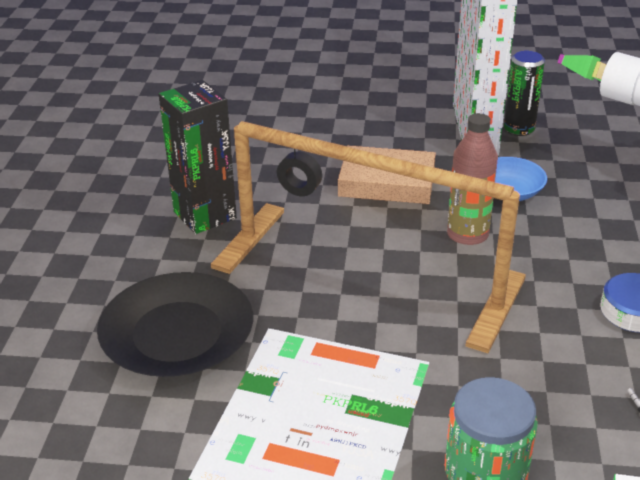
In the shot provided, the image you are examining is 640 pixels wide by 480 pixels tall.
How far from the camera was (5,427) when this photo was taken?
43.26 inches

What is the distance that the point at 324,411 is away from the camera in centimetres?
111.2

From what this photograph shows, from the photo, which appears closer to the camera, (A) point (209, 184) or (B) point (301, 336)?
(B) point (301, 336)

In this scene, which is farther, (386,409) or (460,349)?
(460,349)

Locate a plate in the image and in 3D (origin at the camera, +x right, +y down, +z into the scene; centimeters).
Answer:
[175, 324], at (-18.6, 10.9, 123.0)

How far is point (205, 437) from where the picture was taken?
1083 millimetres

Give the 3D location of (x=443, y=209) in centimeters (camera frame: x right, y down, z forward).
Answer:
(18.5, -4.6, 143.2)

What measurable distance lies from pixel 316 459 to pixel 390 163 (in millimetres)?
370

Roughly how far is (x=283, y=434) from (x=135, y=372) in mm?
197

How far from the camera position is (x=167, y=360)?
3.862 feet

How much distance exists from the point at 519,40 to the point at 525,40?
1.2 centimetres

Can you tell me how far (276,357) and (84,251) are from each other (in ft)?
1.172

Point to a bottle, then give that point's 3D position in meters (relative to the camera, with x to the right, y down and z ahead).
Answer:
(477, 164), at (0.211, -0.101, 1.282)

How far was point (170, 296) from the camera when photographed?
1.268m

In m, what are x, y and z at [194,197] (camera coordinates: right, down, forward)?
(-0.178, -0.060, 1.353)

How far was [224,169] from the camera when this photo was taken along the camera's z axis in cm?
135.9

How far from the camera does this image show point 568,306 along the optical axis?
4.113ft

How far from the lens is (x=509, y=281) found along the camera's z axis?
1277 mm

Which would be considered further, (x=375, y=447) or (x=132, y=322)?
(x=132, y=322)
